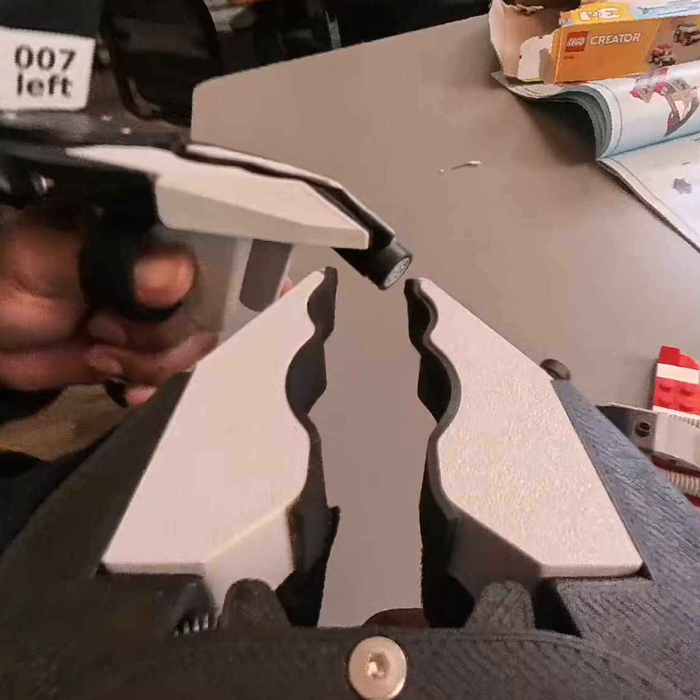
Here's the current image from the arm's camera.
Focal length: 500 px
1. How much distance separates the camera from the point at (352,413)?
23.8 cm
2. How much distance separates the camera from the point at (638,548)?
6.6 cm
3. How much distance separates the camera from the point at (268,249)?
19.6 cm
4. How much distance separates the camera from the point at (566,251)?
28.0 cm
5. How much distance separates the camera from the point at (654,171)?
30.7 cm
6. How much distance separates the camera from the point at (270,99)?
49.3 cm
